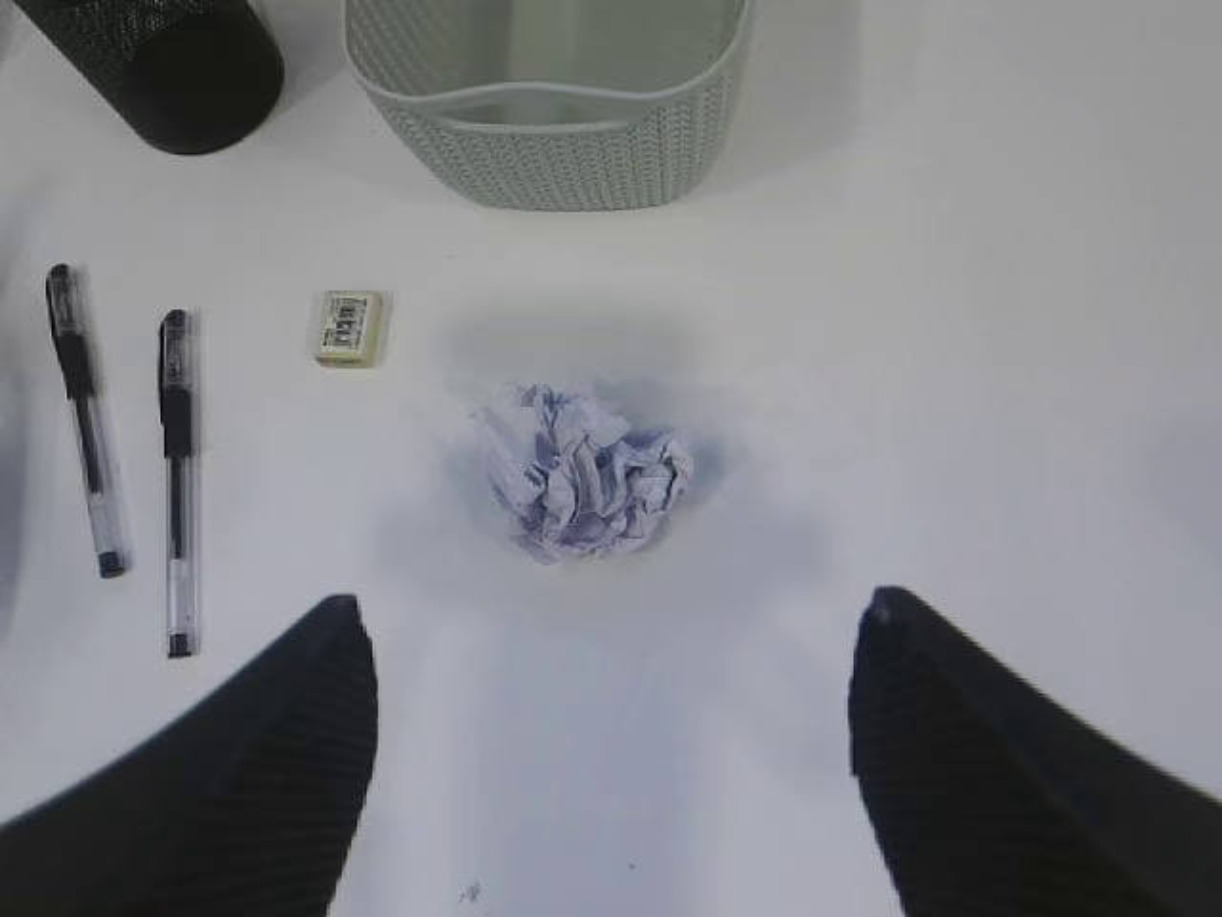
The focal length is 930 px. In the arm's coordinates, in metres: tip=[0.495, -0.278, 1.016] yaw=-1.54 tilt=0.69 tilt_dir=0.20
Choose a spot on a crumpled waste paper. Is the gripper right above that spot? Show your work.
Crumpled waste paper: at (577, 472)
Spot straight below the gripper: (676, 645)
Gap right in the image ~ -0.031 m
Gap up in the image ~ 0.058 m
Image right, in the arm's axes = (cos(yaw), sin(yaw)) = (cos(-1.54), sin(-1.54)) = (0.031, -1.000)
Image up, in the arm's axes = (-sin(yaw), cos(yaw)) = (1.000, 0.031)
Move = gap right * image right + gap up * image up = -0.031 * (0.031, -1.000) + 0.058 * (1.000, 0.031) = (0.057, 0.033) m
New position = tip + move = (0.495, -0.278) + (0.057, 0.033) = (0.552, -0.245) m
Length of the move = sqrt(0.057**2 + 0.033**2) = 0.066 m
Lined up (within 0.02 m)? 0.066 >= 0.02, so no
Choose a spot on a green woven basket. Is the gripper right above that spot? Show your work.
Green woven basket: at (545, 115)
Spot straight below the gripper: (676, 645)
Gap right in the image ~ -0.039 m
Gap up in the image ~ 0.181 m
Image right, in the arm's axes = (cos(yaw), sin(yaw)) = (cos(-1.54), sin(-1.54)) = (0.031, -1.000)
Image up, in the arm's axes = (-sin(yaw), cos(yaw)) = (1.000, 0.031)
Move = gap right * image right + gap up * image up = -0.039 * (0.031, -1.000) + 0.181 * (1.000, 0.031) = (0.180, 0.045) m
New position = tip + move = (0.495, -0.278) + (0.180, 0.045) = (0.675, -0.233) m
Length of the move = sqrt(0.180**2 + 0.045**2) = 0.186 m
Lined up (within 0.02 m)? 0.186 >= 0.02, so no
